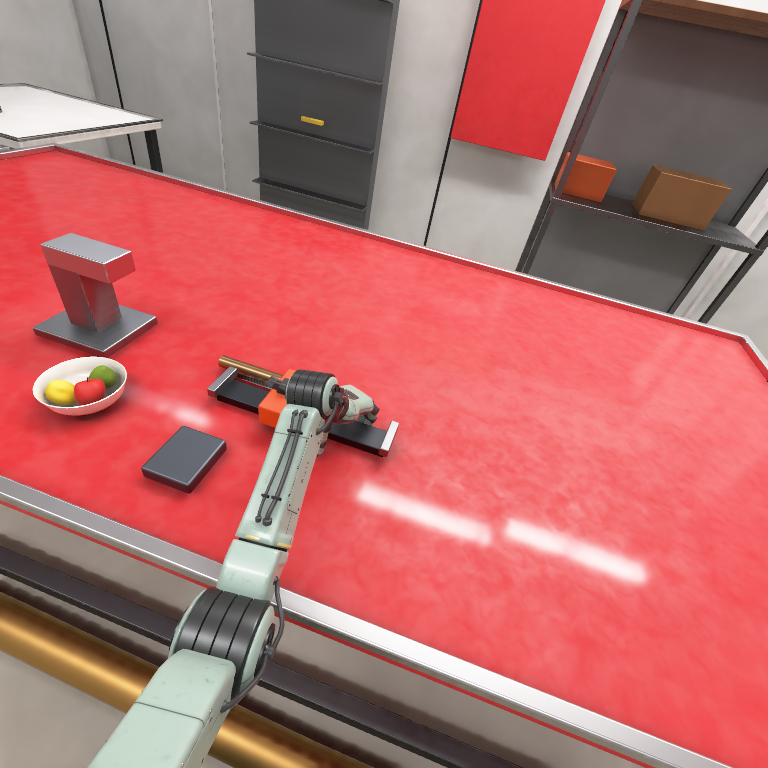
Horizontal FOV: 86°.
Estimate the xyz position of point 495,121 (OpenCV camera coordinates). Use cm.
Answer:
(84.4, -198.8, 310.5)

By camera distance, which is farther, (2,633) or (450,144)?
(450,144)

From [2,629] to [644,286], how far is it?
3.502 m

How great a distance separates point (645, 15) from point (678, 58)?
27.1 centimetres

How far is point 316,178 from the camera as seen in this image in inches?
142.45

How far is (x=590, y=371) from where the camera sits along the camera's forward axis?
1.281 meters

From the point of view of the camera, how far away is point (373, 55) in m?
2.979

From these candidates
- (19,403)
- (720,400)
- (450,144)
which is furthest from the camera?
(450,144)

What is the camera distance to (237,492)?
76.6 centimetres

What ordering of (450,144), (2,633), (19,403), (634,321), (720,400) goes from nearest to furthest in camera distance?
(19,403), (2,633), (720,400), (634,321), (450,144)

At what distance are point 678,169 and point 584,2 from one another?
128.6 cm

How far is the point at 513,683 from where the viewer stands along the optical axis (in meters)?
0.580

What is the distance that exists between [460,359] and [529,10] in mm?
2903

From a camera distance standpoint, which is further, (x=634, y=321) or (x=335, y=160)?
(x=335, y=160)

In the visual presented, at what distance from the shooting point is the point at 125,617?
3.637 ft

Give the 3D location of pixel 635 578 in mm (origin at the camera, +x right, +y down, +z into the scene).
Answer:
(470, 363, 766)

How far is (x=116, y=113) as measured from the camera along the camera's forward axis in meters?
3.007

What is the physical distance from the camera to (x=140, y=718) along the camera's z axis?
0.345 metres

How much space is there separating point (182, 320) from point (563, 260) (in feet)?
8.388

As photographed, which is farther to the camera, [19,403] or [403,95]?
[403,95]

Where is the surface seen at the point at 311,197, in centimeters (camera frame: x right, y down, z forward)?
(-63.6, -163.6, 359.9)

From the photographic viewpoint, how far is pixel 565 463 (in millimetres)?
961

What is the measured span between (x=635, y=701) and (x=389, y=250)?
5.169 ft
